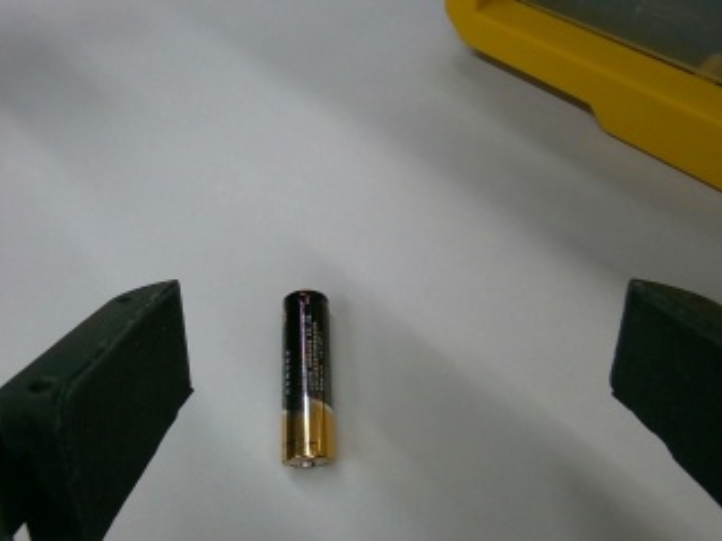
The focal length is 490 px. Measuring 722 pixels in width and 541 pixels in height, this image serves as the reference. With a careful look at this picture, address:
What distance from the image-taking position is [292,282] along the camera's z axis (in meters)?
0.162

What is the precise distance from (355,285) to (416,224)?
31 millimetres

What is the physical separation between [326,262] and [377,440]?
60 mm

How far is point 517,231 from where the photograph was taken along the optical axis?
16.3 cm

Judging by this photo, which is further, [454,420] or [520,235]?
[520,235]

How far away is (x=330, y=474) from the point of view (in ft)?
0.433

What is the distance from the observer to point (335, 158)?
187 millimetres

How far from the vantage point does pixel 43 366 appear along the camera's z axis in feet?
0.211

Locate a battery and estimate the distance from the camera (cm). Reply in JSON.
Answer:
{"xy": [305, 377], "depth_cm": 13.3}

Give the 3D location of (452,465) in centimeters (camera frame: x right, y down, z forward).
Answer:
(2.4, 5.2, 13.0)

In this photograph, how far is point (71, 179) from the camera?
7.74 inches

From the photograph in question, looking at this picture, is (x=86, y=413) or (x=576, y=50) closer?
(x=86, y=413)

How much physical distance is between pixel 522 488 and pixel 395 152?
121mm

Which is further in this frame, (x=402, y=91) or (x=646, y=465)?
(x=402, y=91)

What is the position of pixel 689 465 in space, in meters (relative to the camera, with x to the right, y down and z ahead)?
(0.053, 0.031, 0.078)

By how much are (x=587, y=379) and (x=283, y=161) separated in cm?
13.0

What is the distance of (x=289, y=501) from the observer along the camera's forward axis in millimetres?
129

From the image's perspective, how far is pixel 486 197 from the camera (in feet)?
0.563
